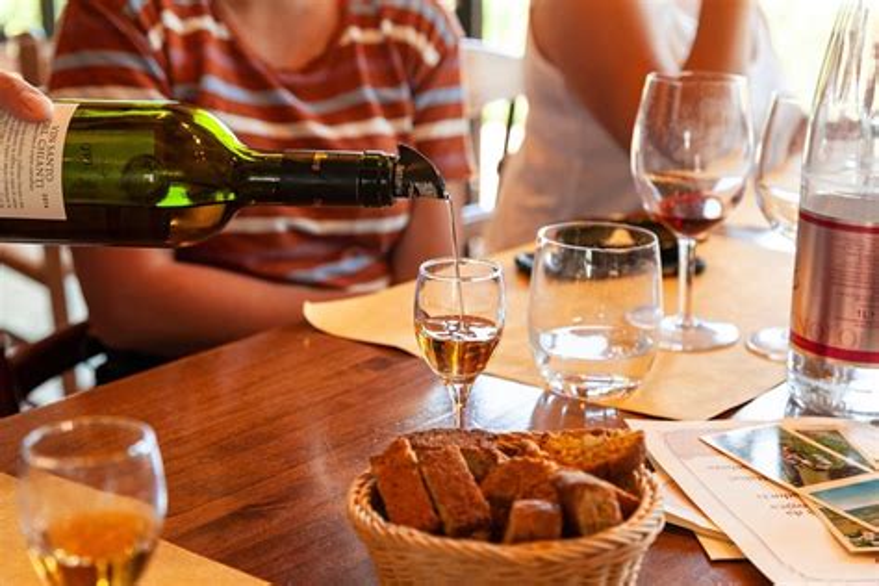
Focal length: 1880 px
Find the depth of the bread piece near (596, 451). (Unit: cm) 100
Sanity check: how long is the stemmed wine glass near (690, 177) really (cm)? 20
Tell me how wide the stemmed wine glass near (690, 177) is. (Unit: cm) 8
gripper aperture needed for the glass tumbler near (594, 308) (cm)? 9
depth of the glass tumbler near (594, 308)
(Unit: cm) 125
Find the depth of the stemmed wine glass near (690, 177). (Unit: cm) 140
